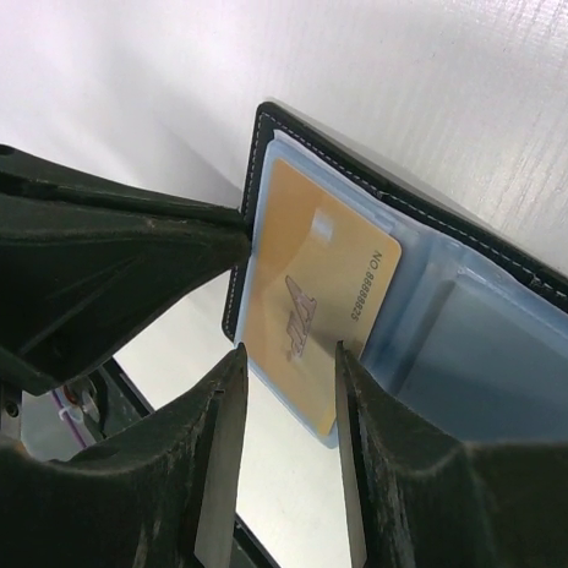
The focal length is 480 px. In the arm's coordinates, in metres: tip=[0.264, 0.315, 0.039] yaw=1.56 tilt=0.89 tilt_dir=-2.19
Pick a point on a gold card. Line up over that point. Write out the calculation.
Gold card: pixel (325, 262)
Spot straight below the gripper: (322, 343)
Gap right in the picture ~ 0.002 m
Gap up in the picture ~ 0.029 m
Picture right, in the arm's axes = (cos(yaw), sin(yaw)) = (cos(1.56), sin(1.56)) = (0.011, 1.000)
Picture up, in the arm's axes = (-sin(yaw), cos(yaw)) = (-1.000, 0.011)
Move = gap right * picture right + gap up * picture up = 0.002 * (0.011, 1.000) + 0.029 * (-1.000, 0.011) = (-0.029, 0.002) m
Goal = tip + move = (0.264, 0.315) + (-0.029, 0.002) = (0.235, 0.317) m
Length of the move = sqrt((-0.029)**2 + 0.002**2) = 0.029 m
Already lined up (within 0.02 m)? 0.029 >= 0.02, so no
